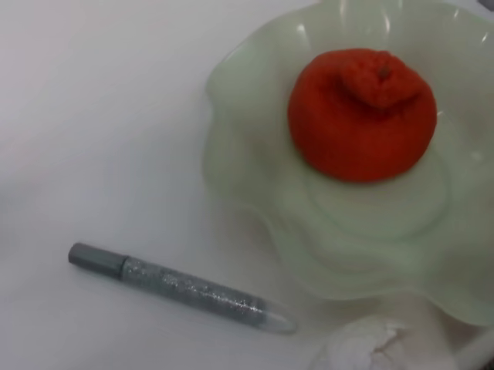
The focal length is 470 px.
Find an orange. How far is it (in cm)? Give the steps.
Position in the image: (360, 115)
Opposite edges: (288, 115), (436, 115)
Size in the image = 436 - 288 = 148 px
Actual size: about 8.5 cm
Distance = focal length * actual size / size in the image = 470 * 8.5 / 148 = 27.0 cm
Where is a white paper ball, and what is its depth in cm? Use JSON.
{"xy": [363, 348], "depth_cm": 23.8}
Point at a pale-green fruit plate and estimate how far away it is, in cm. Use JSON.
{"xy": [255, 154], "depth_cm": 28.2}
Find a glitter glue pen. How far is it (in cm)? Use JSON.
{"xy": [178, 285], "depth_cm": 24.6}
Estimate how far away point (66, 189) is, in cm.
29.5
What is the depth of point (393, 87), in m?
0.25
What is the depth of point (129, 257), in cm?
25.6
